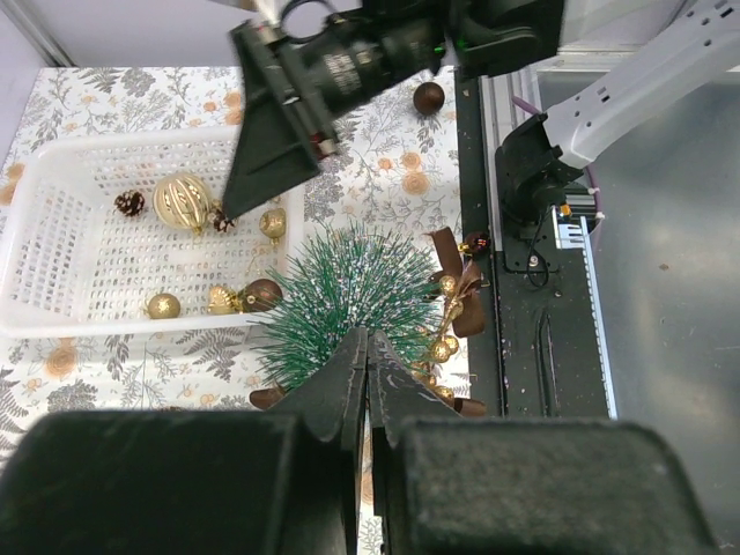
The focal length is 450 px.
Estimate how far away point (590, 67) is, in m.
0.726
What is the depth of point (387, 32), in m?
0.305
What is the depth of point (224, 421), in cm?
3.4
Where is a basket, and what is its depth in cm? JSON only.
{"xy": [83, 268], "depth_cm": 62.4}
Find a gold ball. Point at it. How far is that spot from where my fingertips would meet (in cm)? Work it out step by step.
Where the fingertips would meet: pixel (365, 340), depth ≈ 14.9 cm
Gold ball: pixel (163, 306), depth ≈ 56.2 cm
Forward = object depth - fingertip depth = 56.2 - 14.9 = 41.3 cm
Right of the fingertips ≈ -25.8 cm
Down from the fingertips ≈ 1.2 cm
Total distance = sqrt(forward^2 + right^2 + down^2) = sqrt(41.3^2 + (-25.8)^2 + 1.2^2) = 48.7 cm
